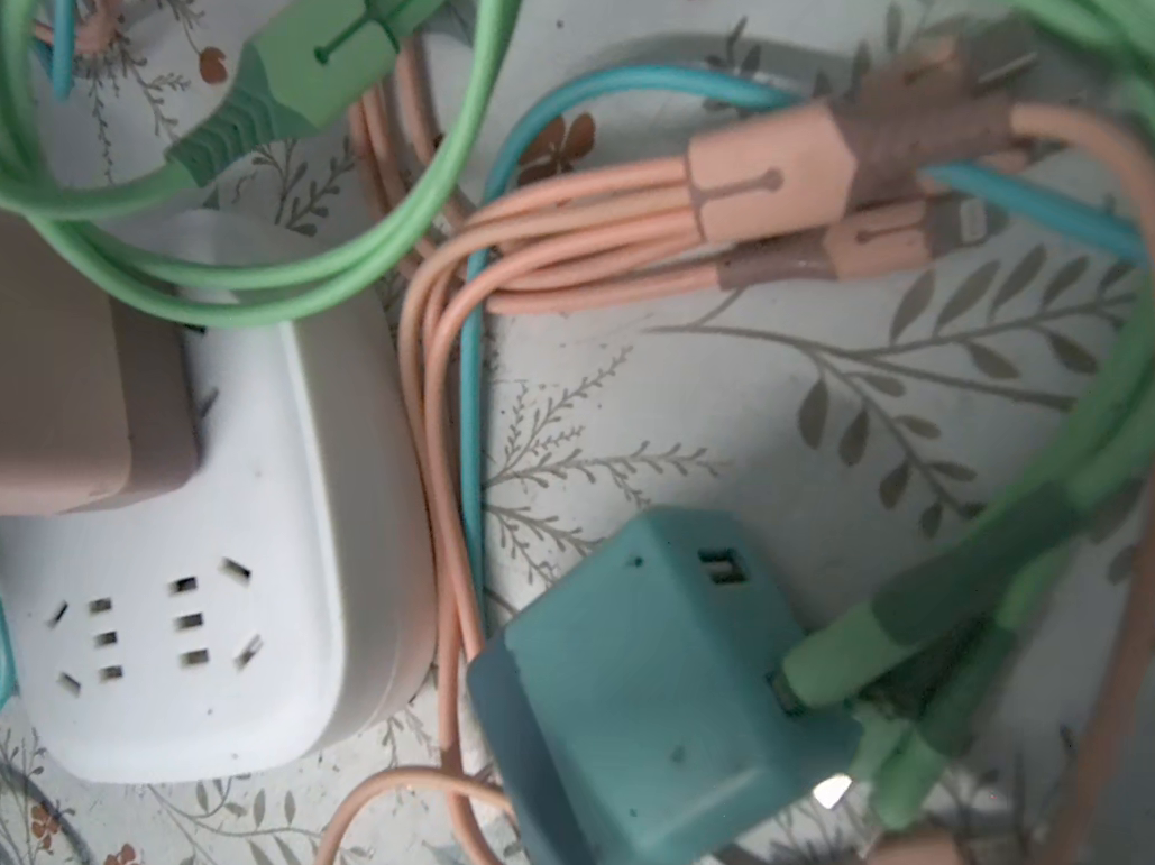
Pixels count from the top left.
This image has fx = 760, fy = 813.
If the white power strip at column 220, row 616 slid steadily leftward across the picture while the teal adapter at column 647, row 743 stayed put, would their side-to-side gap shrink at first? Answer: no
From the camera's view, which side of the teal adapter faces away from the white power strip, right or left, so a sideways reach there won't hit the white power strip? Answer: right
